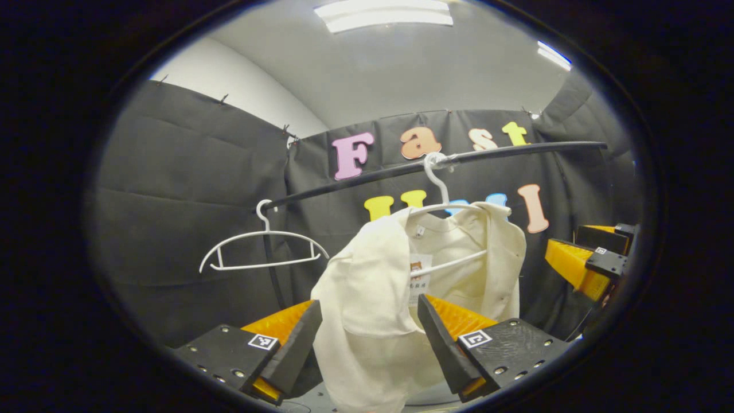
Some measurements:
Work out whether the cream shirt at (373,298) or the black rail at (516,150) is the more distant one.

the black rail

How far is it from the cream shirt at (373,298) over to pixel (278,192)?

1099 mm

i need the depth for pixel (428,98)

2051 mm

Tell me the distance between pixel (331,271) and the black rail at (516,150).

380 mm

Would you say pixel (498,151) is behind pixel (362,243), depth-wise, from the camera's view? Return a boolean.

true

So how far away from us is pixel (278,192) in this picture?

1084 mm

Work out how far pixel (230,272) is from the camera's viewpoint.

629 mm

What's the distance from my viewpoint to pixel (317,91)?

1991 mm

